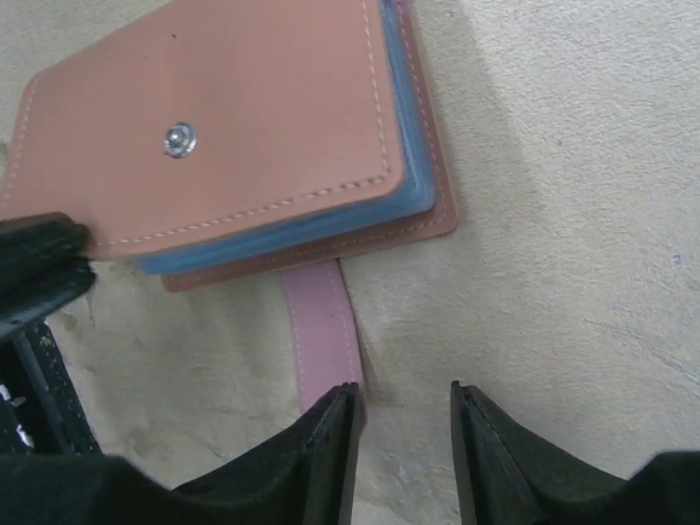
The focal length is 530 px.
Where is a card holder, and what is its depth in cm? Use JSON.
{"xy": [268, 65], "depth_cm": 11.5}
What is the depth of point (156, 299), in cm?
18.8
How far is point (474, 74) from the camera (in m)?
0.137
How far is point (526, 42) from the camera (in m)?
0.132
